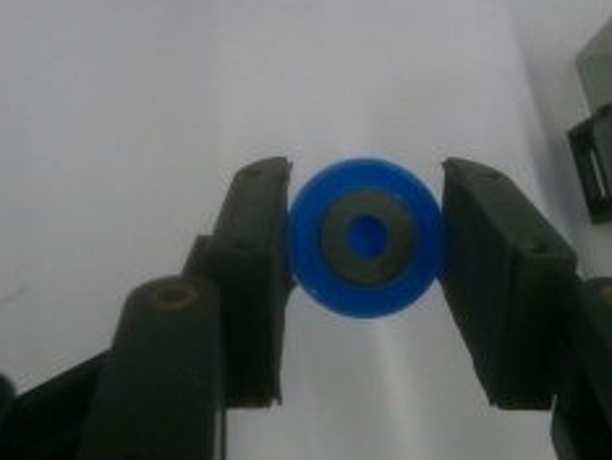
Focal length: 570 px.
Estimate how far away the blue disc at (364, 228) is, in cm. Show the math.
Physical size ~ 2.4 cm
Opposite edges: (364, 160), (364, 317)
Apparent size = 317 - 160 = 157 px
Depth = focal length * physical size / apparent size = 570 * 2.4 / 157 = 8.7 cm
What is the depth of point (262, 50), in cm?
16.9
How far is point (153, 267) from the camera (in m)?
0.154
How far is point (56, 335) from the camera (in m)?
0.150
